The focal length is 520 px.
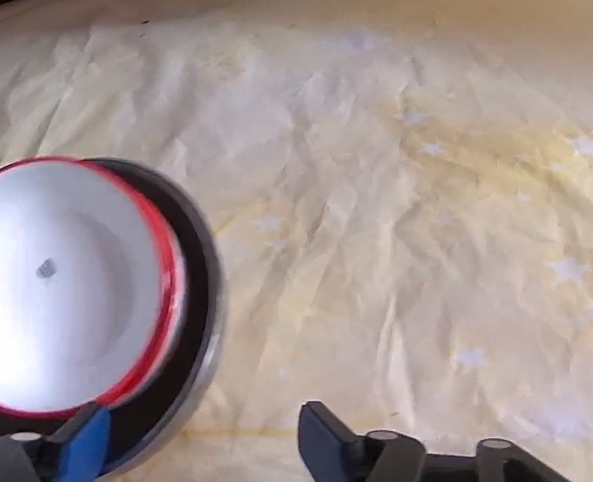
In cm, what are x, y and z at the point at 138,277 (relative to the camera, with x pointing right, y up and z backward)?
(-4.7, -1.1, -15.1)

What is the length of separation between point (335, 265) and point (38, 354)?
0.120 metres

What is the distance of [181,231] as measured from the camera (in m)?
0.171

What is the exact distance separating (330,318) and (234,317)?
3.9 centimetres

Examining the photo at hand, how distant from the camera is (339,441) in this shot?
0.325 ft

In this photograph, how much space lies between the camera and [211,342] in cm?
15.6

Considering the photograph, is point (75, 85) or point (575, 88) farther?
point (75, 85)

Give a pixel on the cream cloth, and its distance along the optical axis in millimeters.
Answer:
[442, 194], 221 millimeters

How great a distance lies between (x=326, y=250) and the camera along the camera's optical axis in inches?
8.51

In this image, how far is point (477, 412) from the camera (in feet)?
0.583

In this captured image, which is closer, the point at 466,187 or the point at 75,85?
the point at 466,187

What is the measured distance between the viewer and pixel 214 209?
9.19 inches

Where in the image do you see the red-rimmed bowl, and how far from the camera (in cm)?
(50, 285), 15.5 cm

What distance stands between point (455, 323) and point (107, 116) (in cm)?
21.2

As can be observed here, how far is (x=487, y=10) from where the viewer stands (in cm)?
24.9

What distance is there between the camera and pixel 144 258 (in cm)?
15.1

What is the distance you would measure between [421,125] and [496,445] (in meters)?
0.179

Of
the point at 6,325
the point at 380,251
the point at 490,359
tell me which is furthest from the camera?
the point at 380,251

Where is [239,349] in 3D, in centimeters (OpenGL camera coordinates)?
(-2.2, -4.2, -20.1)
